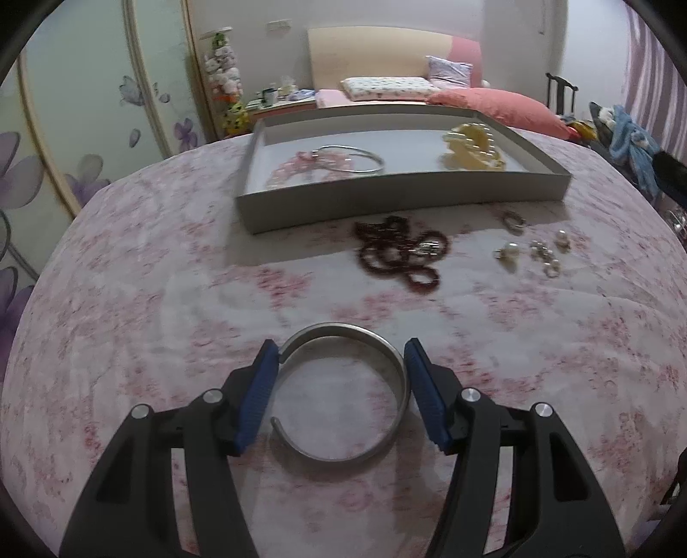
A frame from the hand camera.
Q1. Could you estimate how much farther the spot at pixel [382, 235] is from the camera than the spot at pixel [304, 382]?
A1. 5.8 cm

Q2. i need the depth for the spot at pixel [312, 449]
A2. 9.8 cm

Q3. Which has more distance from the camera: the spot at pixel [266, 235] or the spot at pixel [522, 345]?
A3. The spot at pixel [266, 235]

Q4. Depth of the spot at pixel [516, 355] from the viewer?
A4. 11.7 cm

Q5. What is the depth value of the spot at pixel [283, 145]?
A5. 29.5 cm

